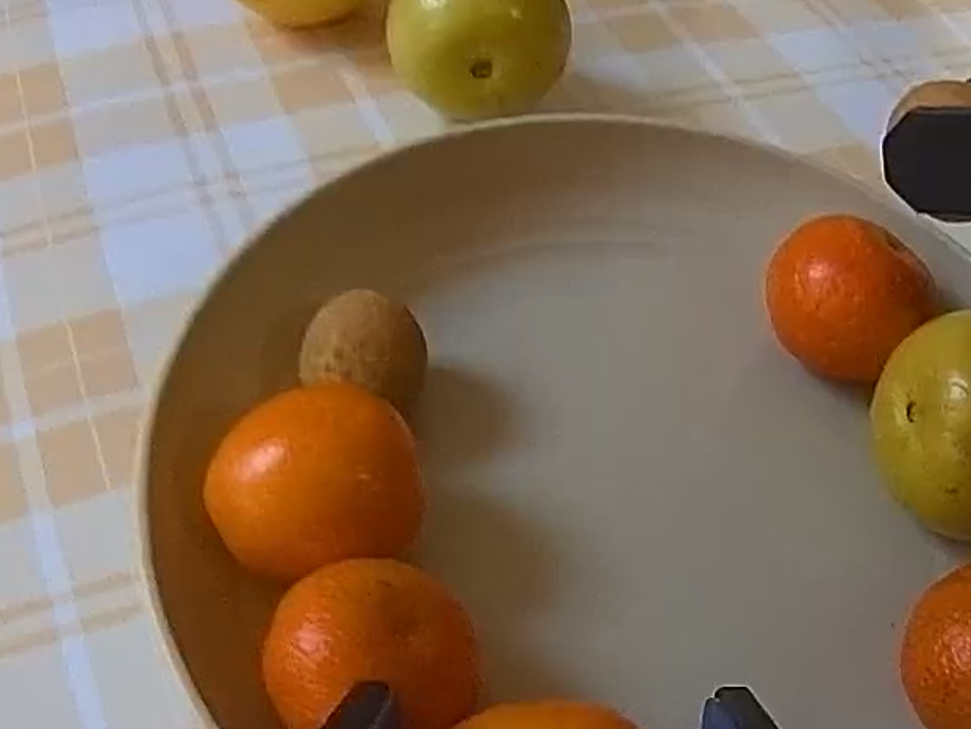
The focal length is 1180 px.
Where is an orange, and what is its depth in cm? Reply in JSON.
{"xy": [310, 481], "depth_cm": 19.1}
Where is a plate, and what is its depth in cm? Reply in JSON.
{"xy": [657, 515], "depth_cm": 23.5}
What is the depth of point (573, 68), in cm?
33.1
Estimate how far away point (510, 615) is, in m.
0.216
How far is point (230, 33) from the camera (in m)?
0.322
